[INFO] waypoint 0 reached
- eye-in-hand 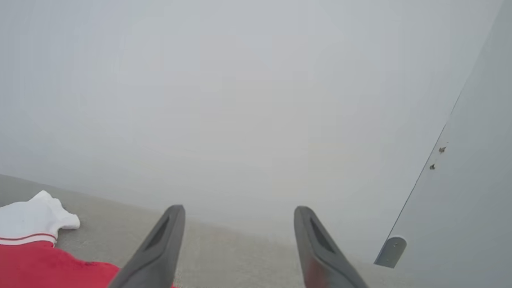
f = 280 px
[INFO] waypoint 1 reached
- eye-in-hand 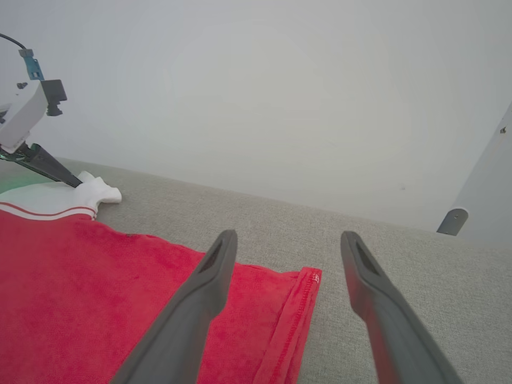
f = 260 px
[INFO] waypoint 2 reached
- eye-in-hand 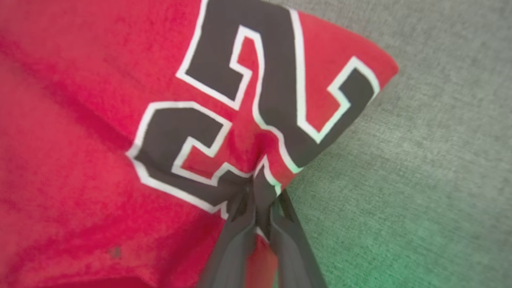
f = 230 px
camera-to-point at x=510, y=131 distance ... 7.6 centimetres
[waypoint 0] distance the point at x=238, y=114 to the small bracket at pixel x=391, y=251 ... 43.1 centimetres
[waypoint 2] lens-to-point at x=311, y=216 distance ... 9.1 centimetres
